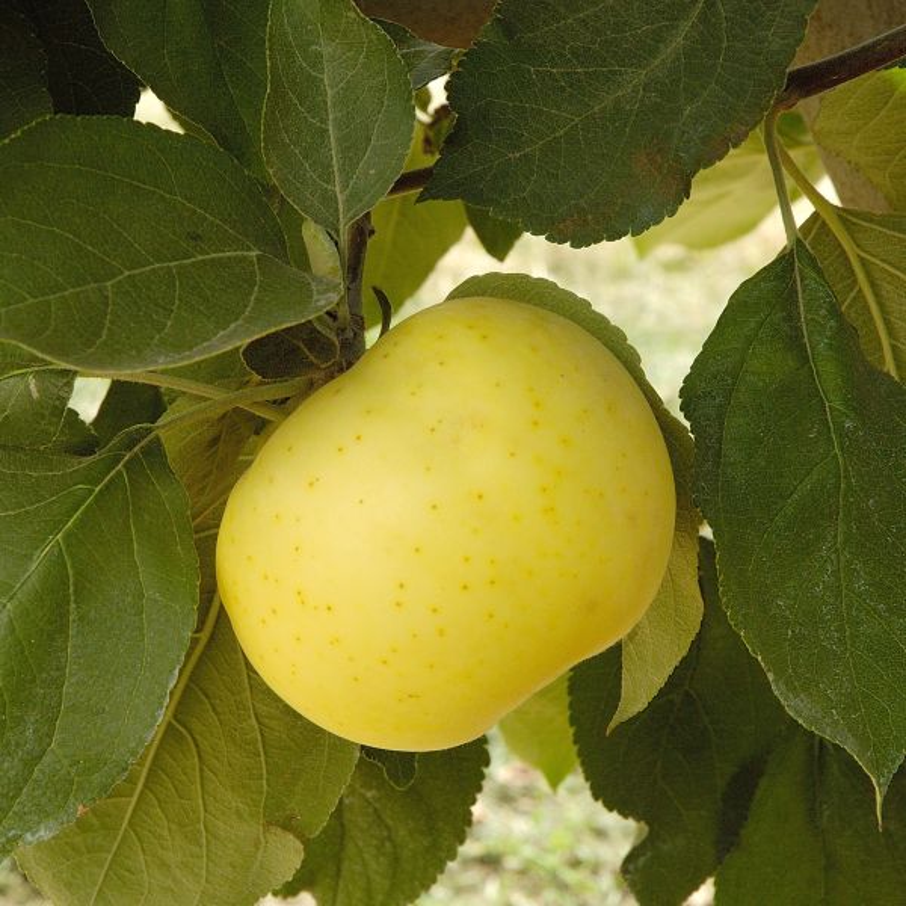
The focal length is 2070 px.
The yellow apple @ 449,524 width in cm? No need to be exact. -> 7 centimetres
Estimate how far from the lens the green leaf @ 683,563 is. I need it in cm. No need to be exact. -> 36 centimetres
Please tell me the depth of the yellow apple @ 449,524 as seen from the camera. I need it in cm. No need to be exact. -> 31 centimetres
